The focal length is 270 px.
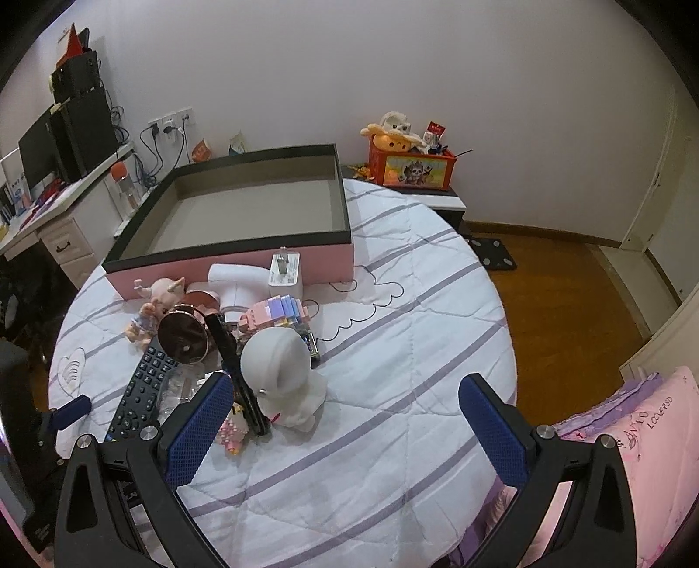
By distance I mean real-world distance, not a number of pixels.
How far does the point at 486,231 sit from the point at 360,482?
169.8 cm

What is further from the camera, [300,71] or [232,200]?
[300,71]

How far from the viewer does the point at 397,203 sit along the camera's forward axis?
1.156 feet

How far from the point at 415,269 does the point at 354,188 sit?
18.3 cm

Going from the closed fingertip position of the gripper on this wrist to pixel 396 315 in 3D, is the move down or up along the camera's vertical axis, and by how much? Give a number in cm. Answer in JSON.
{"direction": "up", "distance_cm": 2.2}

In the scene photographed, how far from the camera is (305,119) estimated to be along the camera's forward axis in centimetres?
95.2

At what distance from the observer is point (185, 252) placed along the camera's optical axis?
218mm

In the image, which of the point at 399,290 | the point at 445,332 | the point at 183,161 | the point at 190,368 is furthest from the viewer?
the point at 183,161

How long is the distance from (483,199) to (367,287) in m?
1.432

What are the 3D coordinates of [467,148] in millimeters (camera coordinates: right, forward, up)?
(609, 1084, 747)

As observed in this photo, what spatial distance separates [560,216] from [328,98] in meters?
1.701

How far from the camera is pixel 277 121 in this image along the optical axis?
94.6 cm

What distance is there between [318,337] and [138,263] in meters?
0.203

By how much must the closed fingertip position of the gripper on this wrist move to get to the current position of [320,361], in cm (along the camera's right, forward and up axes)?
(-2.0, 8.2, -1.3)

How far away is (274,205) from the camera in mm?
350

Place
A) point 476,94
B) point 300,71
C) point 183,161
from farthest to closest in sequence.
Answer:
point 183,161 > point 476,94 > point 300,71

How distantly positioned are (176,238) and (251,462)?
30.0 cm

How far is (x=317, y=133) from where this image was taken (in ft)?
3.326

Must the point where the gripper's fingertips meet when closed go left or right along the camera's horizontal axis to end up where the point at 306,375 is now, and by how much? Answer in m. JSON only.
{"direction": "left", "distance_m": 0.025}

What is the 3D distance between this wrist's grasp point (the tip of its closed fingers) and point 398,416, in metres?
0.081

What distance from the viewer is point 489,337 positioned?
0.223 metres

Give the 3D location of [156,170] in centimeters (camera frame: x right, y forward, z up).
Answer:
(-92.8, 98.1, 64.1)

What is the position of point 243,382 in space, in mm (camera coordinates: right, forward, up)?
(-72, 176, -59)

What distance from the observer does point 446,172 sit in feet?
3.113

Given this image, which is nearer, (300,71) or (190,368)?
(190,368)

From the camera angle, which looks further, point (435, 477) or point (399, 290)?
point (399, 290)

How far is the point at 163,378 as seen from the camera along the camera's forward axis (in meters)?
0.186
